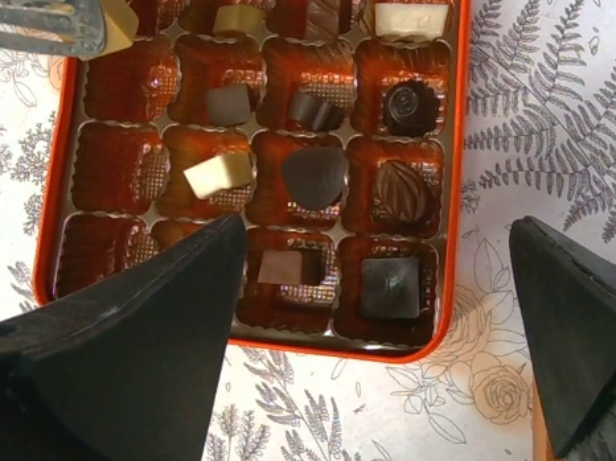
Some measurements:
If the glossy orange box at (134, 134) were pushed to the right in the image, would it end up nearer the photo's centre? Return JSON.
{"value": "yes"}
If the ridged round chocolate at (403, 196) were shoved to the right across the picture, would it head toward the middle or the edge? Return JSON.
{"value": "the edge"}
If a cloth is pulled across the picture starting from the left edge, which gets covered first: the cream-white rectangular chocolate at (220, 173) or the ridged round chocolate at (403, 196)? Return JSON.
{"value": "the cream-white rectangular chocolate"}
